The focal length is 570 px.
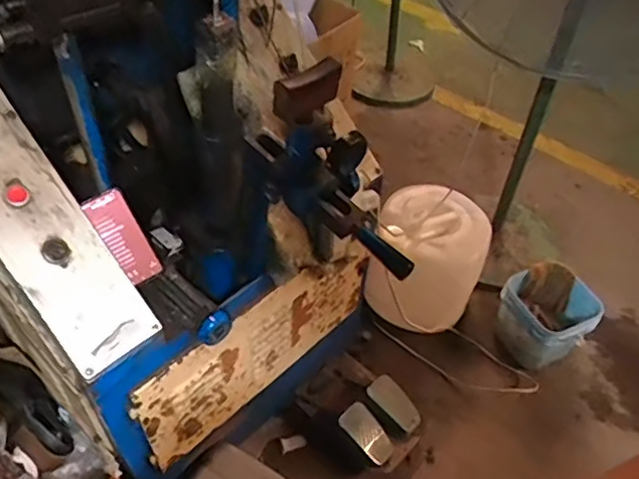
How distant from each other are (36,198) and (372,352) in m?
0.994

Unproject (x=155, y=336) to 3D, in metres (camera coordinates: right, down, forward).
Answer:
(-0.249, 0.147, 0.861)

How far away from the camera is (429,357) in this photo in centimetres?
158.8

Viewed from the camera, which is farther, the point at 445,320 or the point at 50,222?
the point at 445,320

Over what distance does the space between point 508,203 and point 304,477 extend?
1.146 metres

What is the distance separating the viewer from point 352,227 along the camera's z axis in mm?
695

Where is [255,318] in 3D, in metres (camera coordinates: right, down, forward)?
(-0.116, 0.142, 1.022)

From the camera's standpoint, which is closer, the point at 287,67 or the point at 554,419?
the point at 287,67

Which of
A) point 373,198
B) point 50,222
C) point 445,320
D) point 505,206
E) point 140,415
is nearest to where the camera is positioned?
point 50,222

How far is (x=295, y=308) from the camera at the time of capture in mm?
1134

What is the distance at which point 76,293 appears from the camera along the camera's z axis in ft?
2.634

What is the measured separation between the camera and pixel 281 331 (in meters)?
1.135

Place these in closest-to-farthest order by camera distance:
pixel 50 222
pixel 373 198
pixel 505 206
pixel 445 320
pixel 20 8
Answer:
1. pixel 20 8
2. pixel 50 222
3. pixel 373 198
4. pixel 445 320
5. pixel 505 206

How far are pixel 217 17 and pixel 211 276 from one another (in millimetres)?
522

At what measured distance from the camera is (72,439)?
1035 millimetres

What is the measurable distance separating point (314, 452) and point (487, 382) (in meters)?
0.502

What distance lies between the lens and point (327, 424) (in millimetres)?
1421

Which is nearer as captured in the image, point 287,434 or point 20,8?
point 20,8

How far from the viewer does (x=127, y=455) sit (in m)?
0.967

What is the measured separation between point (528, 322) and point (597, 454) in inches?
14.03

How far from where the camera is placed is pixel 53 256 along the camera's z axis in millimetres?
789

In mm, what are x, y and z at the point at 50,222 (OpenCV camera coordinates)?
(-380, -23, 803)

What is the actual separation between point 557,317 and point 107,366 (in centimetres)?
127.3
